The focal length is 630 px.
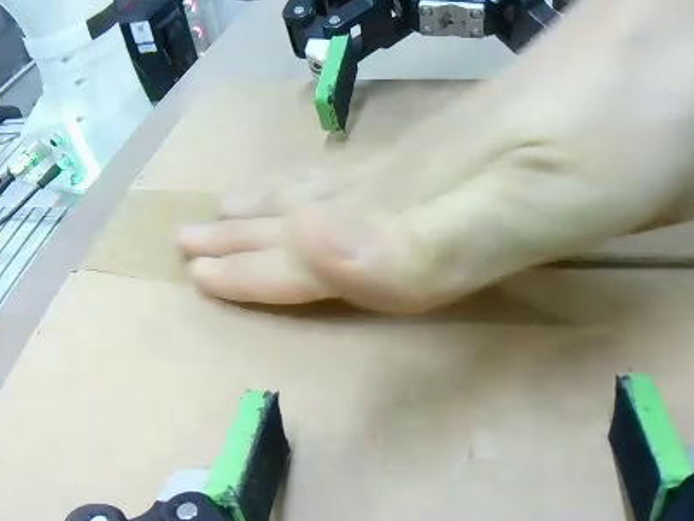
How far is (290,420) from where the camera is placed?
0.519ft

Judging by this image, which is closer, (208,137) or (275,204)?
(275,204)

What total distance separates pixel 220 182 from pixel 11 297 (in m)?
0.235

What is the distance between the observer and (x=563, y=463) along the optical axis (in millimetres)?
136

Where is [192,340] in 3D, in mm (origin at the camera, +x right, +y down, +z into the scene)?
(-48, 25, 188)

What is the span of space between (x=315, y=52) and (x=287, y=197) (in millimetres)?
72

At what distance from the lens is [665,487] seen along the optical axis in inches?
3.74

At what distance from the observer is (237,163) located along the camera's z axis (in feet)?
0.834

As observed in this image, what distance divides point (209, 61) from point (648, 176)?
1.816 feet

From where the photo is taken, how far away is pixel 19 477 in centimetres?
15.5

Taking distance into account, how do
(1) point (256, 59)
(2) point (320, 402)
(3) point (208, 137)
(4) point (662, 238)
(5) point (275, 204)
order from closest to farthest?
1. (2) point (320, 402)
2. (4) point (662, 238)
3. (5) point (275, 204)
4. (3) point (208, 137)
5. (1) point (256, 59)

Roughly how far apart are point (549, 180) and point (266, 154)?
14.9cm

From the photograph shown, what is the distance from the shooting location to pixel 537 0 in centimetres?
24.0

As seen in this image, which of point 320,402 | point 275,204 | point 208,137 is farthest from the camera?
point 208,137

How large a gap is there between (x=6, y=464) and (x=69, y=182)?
61.1cm

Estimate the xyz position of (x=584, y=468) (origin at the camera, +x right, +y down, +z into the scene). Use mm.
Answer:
(55, 50, 134)

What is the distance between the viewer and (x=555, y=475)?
0.442ft

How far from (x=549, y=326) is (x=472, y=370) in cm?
2.7

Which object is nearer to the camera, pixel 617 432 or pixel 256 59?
pixel 617 432

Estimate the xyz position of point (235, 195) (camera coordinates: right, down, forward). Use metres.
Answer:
(-0.042, -0.024, 0.230)

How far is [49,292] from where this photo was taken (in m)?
0.383

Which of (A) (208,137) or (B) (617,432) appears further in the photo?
(A) (208,137)

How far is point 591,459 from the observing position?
0.445 ft
